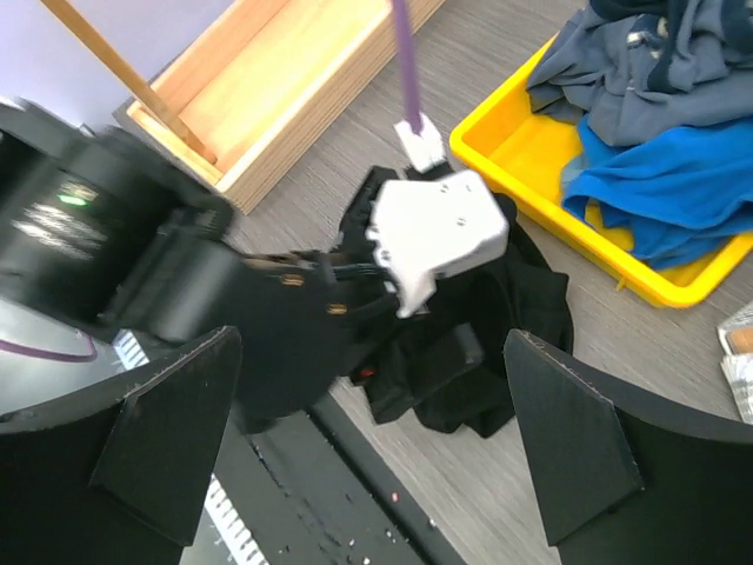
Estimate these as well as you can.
Would the gripper have to move left or right to meet the yellow plastic tray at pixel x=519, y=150?
Options: left | right

right

Determine the axial distance between the fingertips and the yellow plastic tray.
Options: 32 cm | 56 cm

32 cm

